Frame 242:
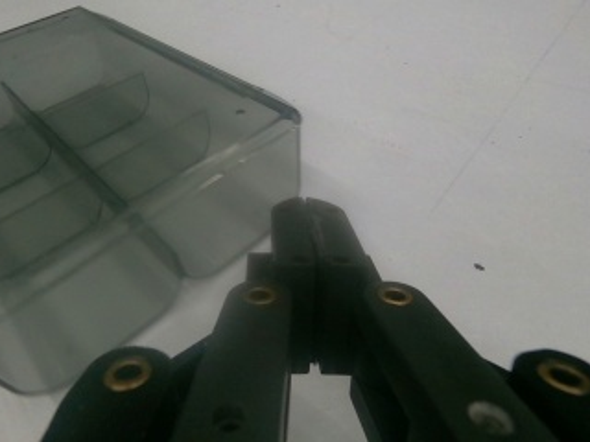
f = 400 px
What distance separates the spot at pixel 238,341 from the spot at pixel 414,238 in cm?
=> approximately 11.7 centimetres
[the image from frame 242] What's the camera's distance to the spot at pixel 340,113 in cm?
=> approximately 22.6 centimetres
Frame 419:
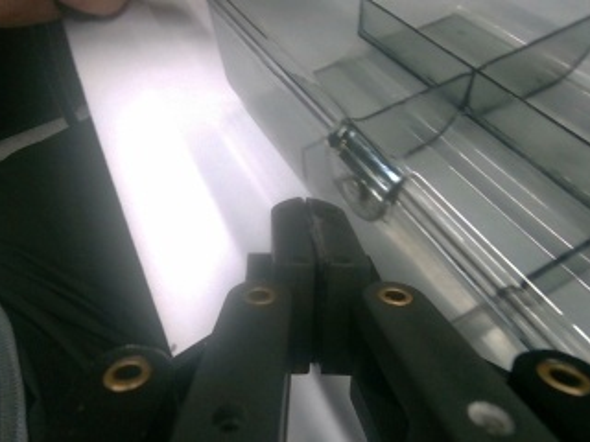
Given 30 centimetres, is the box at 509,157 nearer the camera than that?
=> yes
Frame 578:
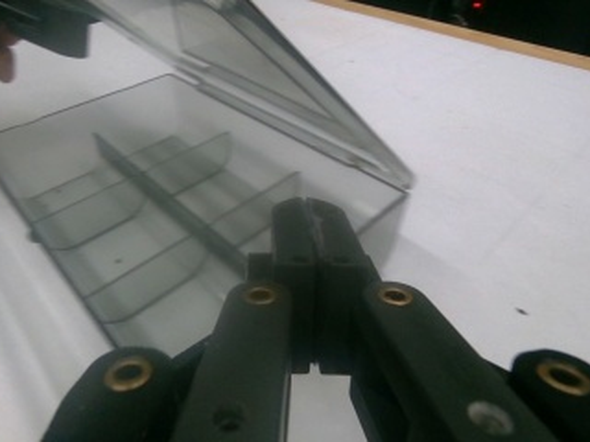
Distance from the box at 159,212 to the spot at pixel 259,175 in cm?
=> approximately 6.5 centimetres
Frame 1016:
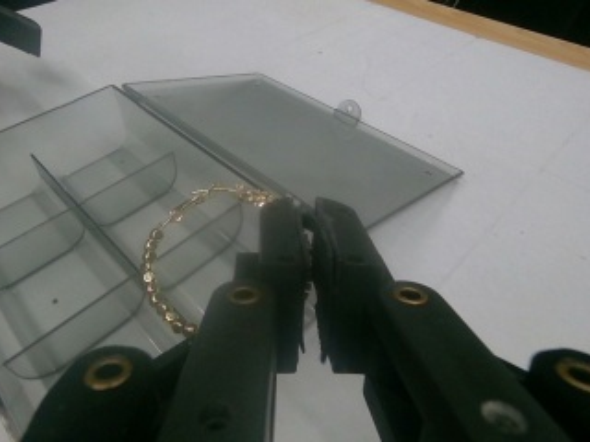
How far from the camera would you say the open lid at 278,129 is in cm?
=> approximately 28.4 centimetres
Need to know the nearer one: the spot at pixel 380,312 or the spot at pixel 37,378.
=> the spot at pixel 380,312
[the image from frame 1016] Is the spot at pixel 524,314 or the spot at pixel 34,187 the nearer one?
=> the spot at pixel 524,314
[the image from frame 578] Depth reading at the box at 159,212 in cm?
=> approximately 22.1 centimetres
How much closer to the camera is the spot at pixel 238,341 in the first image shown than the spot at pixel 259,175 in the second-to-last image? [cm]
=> 18.8 centimetres
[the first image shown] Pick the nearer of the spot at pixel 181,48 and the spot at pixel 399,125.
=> the spot at pixel 399,125
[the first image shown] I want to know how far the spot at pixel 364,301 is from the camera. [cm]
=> approximately 7.2 centimetres
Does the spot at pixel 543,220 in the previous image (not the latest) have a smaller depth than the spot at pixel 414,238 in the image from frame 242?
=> no
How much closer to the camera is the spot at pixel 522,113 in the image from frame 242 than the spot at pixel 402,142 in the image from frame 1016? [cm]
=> 5.6 centimetres
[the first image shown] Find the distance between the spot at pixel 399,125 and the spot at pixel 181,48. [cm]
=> approximately 18.0 centimetres
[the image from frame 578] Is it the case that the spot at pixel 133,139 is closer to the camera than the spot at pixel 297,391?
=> no
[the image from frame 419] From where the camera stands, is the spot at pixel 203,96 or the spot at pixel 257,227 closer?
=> the spot at pixel 257,227
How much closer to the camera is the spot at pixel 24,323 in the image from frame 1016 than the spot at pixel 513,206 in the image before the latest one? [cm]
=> 5.5 centimetres
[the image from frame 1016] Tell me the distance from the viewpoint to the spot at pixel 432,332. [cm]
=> approximately 6.2 centimetres
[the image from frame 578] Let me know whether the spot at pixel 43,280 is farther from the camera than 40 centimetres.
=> no
